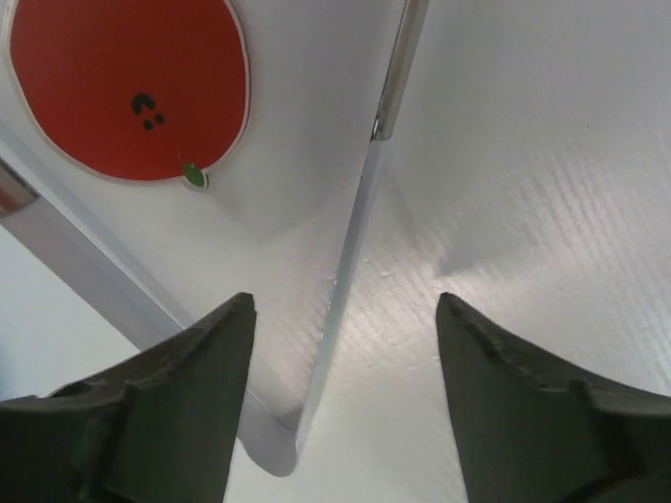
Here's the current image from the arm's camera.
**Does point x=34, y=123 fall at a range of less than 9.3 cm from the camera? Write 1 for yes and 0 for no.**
0

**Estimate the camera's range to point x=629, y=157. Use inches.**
5.2 in

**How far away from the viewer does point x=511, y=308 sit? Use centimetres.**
16.1 cm

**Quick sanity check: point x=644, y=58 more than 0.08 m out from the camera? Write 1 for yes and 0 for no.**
1

